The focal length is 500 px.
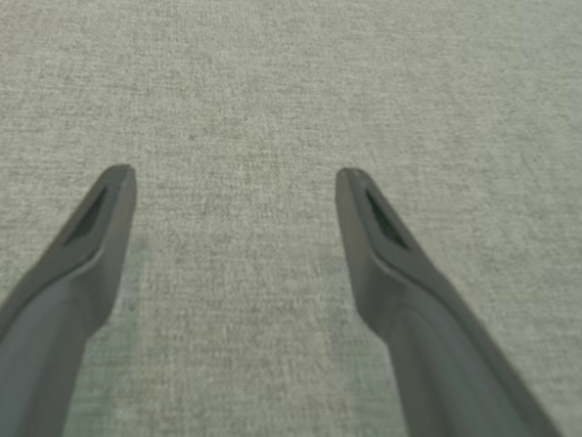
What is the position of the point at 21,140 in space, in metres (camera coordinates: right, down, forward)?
(-0.073, -0.021, 0.125)

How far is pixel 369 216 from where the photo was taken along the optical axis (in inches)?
3.70

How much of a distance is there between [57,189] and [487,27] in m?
0.187

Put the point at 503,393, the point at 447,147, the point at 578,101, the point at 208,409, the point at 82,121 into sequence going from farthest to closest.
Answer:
the point at 578,101 > the point at 447,147 > the point at 82,121 > the point at 208,409 > the point at 503,393

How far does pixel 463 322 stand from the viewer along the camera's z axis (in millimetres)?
76

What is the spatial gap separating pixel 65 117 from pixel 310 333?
0.088 m

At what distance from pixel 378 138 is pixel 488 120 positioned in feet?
0.138

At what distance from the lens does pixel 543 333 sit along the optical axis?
126 mm

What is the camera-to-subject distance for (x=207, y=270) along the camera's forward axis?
115 millimetres

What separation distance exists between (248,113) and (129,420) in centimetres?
9.1

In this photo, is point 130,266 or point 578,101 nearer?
point 130,266

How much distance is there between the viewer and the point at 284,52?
0.567ft

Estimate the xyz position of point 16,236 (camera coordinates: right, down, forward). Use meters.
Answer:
(-0.063, 0.005, 0.109)

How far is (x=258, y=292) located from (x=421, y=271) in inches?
1.70

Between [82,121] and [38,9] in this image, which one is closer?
[82,121]

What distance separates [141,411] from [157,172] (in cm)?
5.9

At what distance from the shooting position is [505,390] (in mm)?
69

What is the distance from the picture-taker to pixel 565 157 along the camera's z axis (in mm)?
167

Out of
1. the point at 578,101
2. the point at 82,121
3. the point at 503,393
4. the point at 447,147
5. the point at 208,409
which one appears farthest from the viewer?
the point at 578,101

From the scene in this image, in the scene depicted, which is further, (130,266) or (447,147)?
(447,147)

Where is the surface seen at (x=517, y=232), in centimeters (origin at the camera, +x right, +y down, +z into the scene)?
(5.9, 0.3, 14.3)

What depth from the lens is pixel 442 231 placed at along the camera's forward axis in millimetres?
137

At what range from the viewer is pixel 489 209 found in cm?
14.6
